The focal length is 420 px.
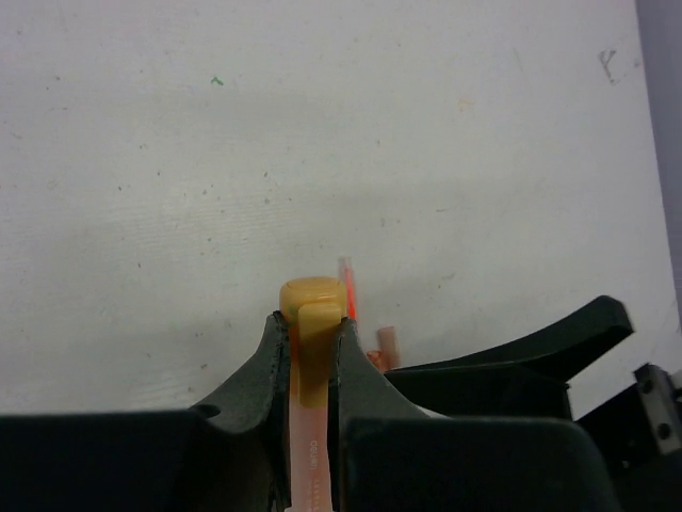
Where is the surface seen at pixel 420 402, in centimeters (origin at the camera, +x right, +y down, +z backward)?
(3.9, 7.7, -22.3)

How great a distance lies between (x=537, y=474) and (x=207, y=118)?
0.29 meters

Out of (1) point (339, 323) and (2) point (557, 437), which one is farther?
(1) point (339, 323)

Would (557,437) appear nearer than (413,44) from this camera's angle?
Yes

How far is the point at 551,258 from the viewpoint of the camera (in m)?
0.43

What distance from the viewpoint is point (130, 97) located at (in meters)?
0.25

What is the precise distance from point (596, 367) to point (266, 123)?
0.43m

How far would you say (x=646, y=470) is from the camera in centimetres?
14.7

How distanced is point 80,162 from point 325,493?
0.722ft

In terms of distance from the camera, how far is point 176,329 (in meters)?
0.26

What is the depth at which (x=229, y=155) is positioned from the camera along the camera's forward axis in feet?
0.91

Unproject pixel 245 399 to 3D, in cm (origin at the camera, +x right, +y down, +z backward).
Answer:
(-2.0, 2.8, -8.2)

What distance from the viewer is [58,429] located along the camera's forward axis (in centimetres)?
3.3

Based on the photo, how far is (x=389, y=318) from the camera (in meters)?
0.33

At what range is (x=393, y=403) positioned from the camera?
79 millimetres

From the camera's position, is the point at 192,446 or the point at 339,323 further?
the point at 339,323

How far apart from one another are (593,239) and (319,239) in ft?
1.14

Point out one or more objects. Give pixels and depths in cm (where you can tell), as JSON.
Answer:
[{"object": "thin red-orange pen", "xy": [348, 291]}, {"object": "orange cap", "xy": [310, 298], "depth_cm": 13.5}]
